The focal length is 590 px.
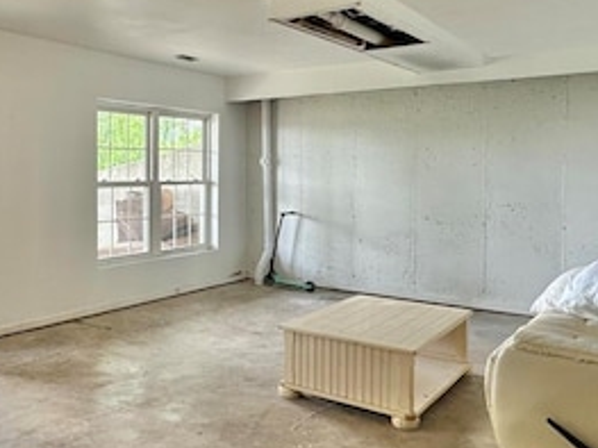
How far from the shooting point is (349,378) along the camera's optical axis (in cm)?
332

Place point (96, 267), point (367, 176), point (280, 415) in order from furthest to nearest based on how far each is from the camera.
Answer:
point (367, 176), point (96, 267), point (280, 415)

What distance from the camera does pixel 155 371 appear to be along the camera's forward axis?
12.4 ft

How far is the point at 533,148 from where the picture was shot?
5.84 m

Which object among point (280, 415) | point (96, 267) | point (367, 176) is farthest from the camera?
point (367, 176)

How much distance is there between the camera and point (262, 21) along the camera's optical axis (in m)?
4.10

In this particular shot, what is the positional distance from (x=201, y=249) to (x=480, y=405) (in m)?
3.61

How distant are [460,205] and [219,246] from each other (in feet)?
8.24

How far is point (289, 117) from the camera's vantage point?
681 cm

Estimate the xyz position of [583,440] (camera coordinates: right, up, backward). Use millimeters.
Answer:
(1041, -824, -2688)

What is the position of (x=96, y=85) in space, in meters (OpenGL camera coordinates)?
(-1.83, 1.25, -4.96)

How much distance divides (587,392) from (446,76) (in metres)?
3.55

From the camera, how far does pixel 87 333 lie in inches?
179

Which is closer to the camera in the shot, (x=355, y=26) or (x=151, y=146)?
(x=355, y=26)

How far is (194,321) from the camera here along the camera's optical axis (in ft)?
16.8

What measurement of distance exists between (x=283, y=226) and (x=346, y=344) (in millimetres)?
3699

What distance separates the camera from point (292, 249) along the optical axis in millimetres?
6898

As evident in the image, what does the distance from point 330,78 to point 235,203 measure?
185cm

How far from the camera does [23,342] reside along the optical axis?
4.16 m

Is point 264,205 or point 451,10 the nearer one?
point 451,10

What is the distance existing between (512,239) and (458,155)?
2.93 feet

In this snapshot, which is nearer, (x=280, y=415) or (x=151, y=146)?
(x=280, y=415)

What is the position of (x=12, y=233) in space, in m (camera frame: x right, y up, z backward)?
(-2.26, -0.07, -4.28)
